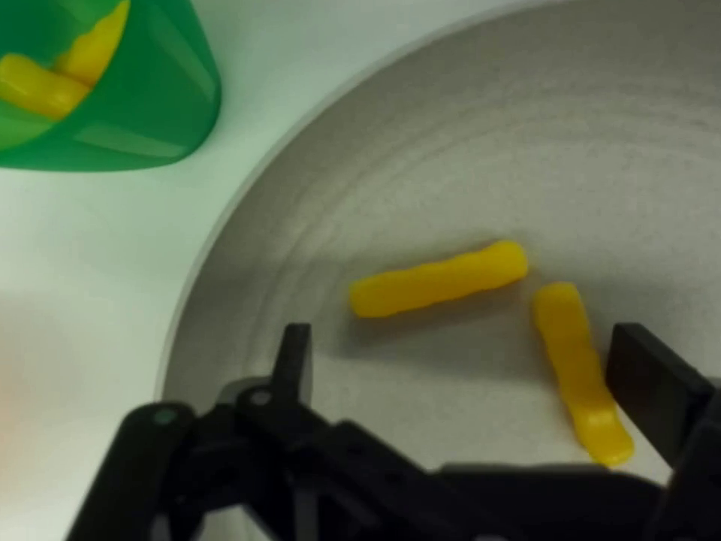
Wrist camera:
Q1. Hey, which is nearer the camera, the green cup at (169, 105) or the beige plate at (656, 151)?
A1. The green cup

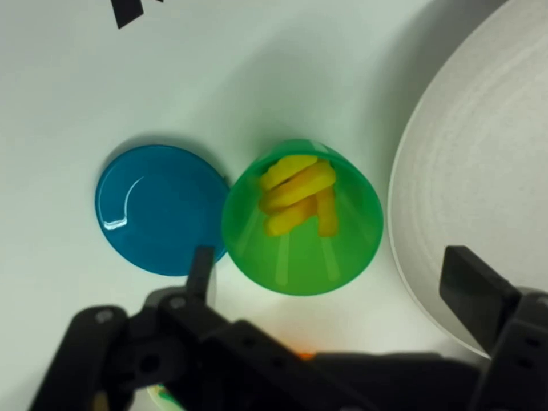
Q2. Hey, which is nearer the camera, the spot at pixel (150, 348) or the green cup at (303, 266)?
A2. The spot at pixel (150, 348)

